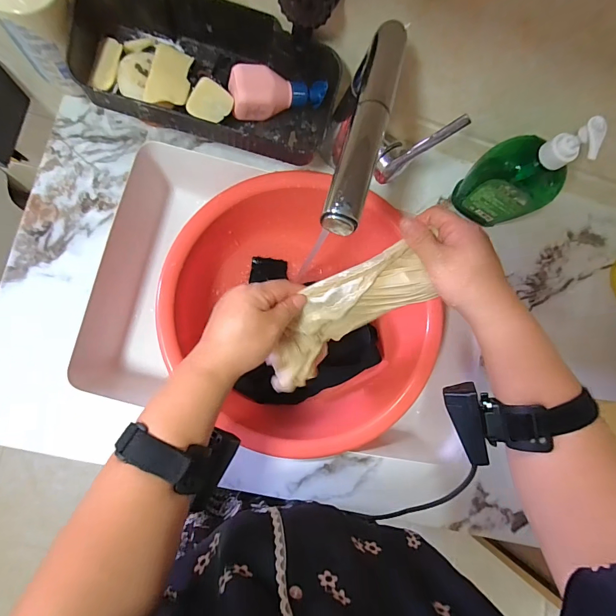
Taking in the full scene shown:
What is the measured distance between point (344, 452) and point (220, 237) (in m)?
0.327

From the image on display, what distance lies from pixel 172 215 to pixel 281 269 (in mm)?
180

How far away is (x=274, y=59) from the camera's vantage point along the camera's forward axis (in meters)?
0.411

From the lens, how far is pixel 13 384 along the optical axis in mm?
454

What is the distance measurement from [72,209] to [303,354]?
32.2cm

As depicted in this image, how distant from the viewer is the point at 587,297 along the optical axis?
22.68 inches

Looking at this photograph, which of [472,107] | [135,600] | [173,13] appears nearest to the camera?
[135,600]

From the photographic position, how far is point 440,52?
1.261 ft

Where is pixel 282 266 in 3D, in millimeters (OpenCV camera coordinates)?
(-40, -63, 574)

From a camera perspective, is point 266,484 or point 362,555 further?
point 266,484

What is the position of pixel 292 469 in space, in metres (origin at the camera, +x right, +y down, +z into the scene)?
(-0.019, 0.199, 0.456)

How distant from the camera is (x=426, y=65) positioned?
402 mm

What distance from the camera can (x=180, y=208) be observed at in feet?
1.833

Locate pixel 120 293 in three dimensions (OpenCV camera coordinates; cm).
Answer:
(-25.4, -1.9, 49.8)

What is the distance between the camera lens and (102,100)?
38.1cm

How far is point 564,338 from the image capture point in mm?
608

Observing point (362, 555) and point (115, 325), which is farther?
point (115, 325)

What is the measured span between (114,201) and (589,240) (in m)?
0.660

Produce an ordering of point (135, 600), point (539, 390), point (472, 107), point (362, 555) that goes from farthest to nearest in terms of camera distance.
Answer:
point (472, 107) > point (362, 555) > point (539, 390) > point (135, 600)

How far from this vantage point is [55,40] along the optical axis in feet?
1.202

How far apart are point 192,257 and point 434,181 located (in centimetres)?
34.7

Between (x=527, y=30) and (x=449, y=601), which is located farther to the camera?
(x=527, y=30)

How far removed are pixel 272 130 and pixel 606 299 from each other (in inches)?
20.84
